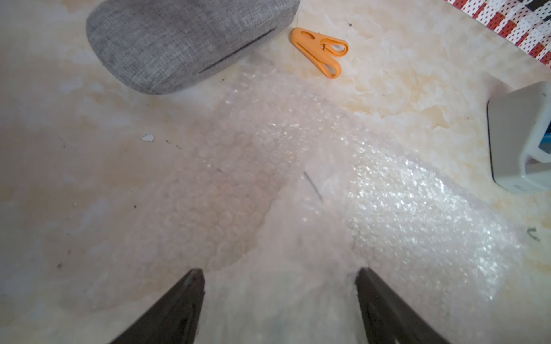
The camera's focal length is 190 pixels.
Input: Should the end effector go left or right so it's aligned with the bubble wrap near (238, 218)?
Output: left
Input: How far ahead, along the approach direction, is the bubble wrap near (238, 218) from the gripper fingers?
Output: 4.7 cm
